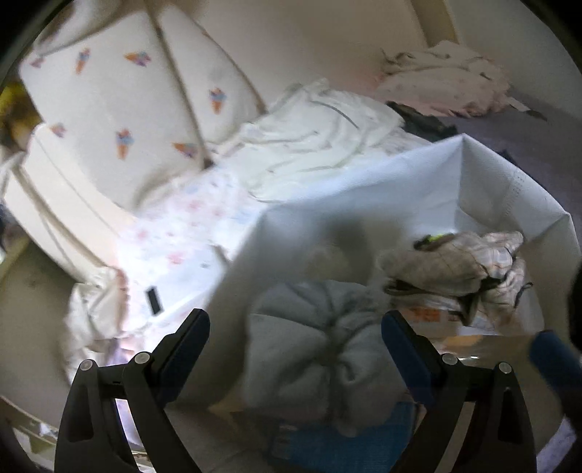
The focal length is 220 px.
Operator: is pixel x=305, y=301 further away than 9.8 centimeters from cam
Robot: Yep.
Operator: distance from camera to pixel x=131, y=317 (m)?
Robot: 0.270 meters.
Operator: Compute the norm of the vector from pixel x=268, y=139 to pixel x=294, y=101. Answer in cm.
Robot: 8.8 centimeters.
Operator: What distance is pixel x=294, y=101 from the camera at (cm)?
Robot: 33.1 centimeters.
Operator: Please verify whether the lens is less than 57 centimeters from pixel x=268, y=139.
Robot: Yep.
